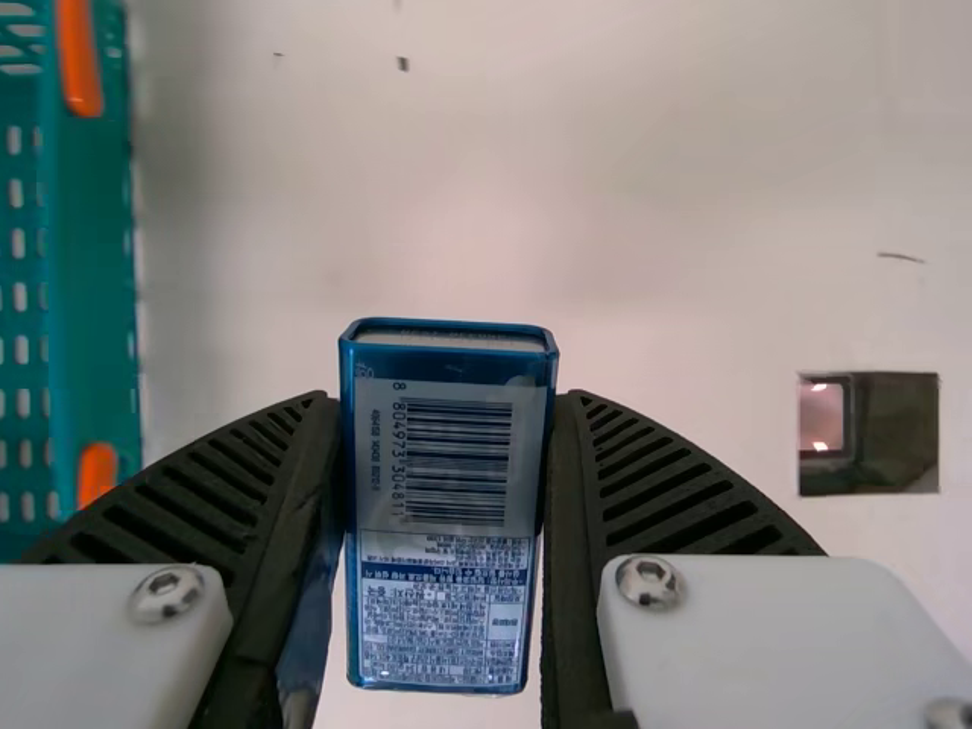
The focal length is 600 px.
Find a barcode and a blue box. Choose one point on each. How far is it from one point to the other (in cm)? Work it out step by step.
Barcode: at (457, 441), depth: about 11.1 cm
Blue box: at (447, 401), depth: about 11.0 cm
Offset in the image plane: about 0.8 cm
Depth offset = 11.1 - 11.0 = 0.1 cm
Total distance = sqrt(offset in the image plane^2 + depth offset^2) = sqrt(0.8^2 + 0.1^2) = 0.8 cm
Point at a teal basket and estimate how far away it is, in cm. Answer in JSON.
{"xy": [69, 350], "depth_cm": 21.3}
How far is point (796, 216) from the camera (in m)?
0.29
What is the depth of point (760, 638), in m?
0.06
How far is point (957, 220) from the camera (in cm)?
29.0
